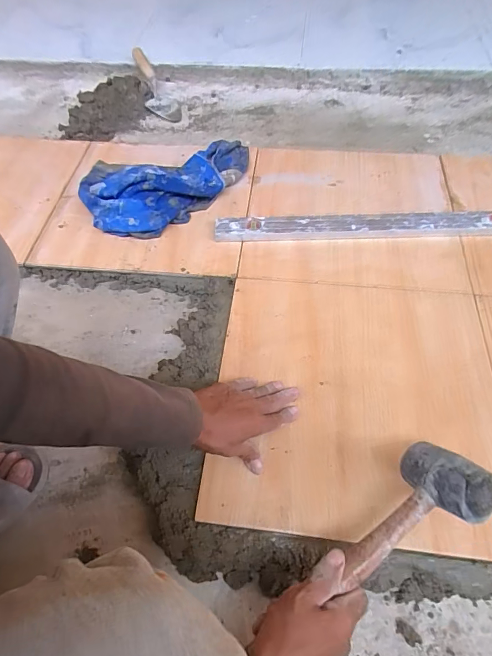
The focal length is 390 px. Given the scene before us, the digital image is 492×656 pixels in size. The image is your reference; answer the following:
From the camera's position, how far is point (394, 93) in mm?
1106

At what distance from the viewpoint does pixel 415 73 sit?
1.087 metres

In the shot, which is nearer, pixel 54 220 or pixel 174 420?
pixel 174 420

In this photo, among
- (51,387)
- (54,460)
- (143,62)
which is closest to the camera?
(51,387)

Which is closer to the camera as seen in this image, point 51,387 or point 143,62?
point 51,387

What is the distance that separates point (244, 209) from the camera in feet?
2.633

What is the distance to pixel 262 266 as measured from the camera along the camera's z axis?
708mm

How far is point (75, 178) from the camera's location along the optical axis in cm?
85.1

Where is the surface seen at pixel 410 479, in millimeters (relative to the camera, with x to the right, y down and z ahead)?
(181, 168, 430)

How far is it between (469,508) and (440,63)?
45.96 inches

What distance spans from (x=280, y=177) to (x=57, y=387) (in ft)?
2.233

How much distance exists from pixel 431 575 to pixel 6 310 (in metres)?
0.540

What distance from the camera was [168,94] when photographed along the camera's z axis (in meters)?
1.127

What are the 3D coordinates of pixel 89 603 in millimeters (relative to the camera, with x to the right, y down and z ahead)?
(-56, 99, 136)

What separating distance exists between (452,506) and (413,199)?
2.010 feet

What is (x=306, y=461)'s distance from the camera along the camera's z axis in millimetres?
515

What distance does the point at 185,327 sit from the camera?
65.1cm

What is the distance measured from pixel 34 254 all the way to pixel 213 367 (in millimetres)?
428

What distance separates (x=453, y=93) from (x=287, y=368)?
976 millimetres

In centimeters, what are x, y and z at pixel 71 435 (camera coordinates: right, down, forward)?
(-15.5, 9.6, 34.3)

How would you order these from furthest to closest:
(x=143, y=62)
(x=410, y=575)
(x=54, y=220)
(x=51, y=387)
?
(x=143, y=62), (x=54, y=220), (x=410, y=575), (x=51, y=387)

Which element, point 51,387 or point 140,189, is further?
point 140,189

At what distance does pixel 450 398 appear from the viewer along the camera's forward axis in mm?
564
